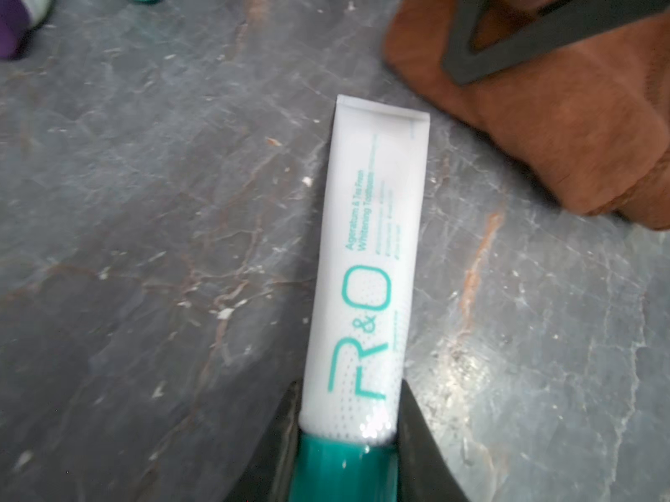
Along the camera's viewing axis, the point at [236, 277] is 116mm out.
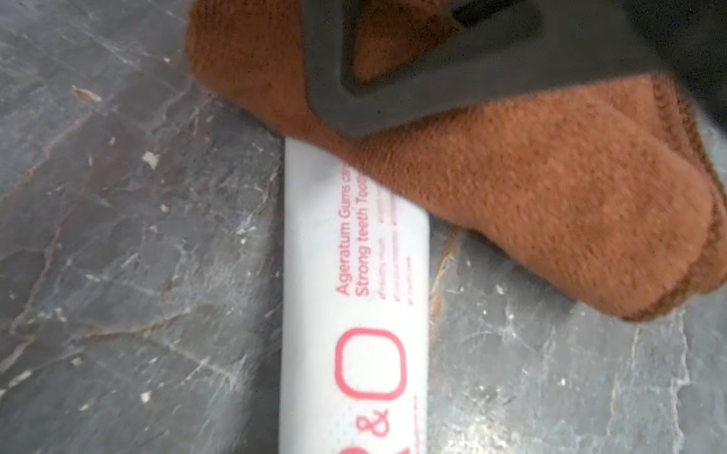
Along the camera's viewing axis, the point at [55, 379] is 90mm out.
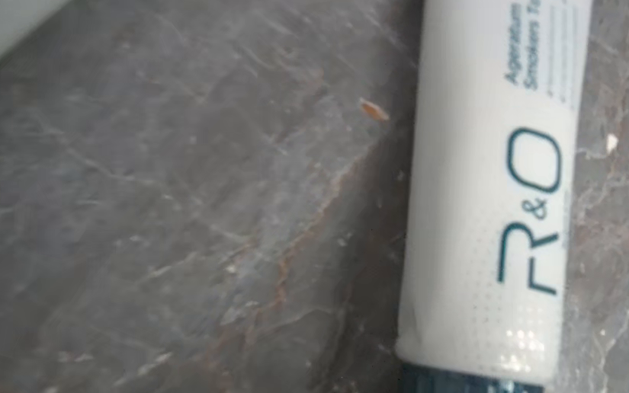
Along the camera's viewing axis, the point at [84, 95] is 106mm out.
